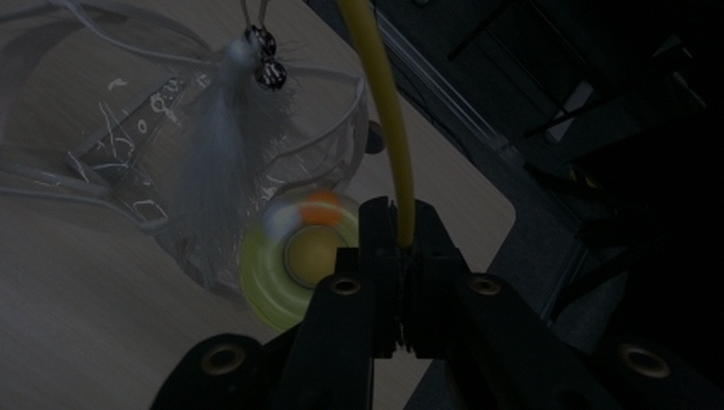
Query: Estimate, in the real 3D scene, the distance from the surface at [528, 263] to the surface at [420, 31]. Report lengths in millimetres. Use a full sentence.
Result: The distance from the surface at [528, 263] to the surface at [420, 31] is 944 mm.
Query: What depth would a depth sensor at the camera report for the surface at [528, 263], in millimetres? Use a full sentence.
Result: Along the camera's viewing axis, the surface at [528, 263] is 1354 mm out.
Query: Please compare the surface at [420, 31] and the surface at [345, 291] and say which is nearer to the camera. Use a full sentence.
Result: Comparing the surface at [420, 31] with the surface at [345, 291], the nearer to the camera is the surface at [345, 291].
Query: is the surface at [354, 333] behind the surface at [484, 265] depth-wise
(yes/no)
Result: No
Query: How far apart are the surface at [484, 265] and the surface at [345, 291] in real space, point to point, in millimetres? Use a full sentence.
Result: The distance of the surface at [484, 265] from the surface at [345, 291] is about 499 mm.
